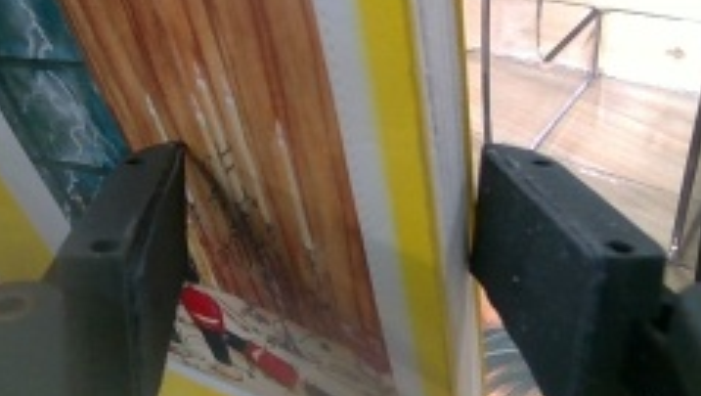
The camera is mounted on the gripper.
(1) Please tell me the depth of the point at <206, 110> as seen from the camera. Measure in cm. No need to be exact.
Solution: 9 cm
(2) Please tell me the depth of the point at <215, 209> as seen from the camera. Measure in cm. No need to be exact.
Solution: 10 cm
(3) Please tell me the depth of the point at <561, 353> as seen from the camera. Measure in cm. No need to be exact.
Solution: 8 cm
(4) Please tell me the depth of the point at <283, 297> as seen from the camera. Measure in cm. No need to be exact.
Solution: 11 cm
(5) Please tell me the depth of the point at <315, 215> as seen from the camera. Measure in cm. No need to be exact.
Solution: 9 cm
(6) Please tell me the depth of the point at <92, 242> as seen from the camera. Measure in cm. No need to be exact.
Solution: 7 cm
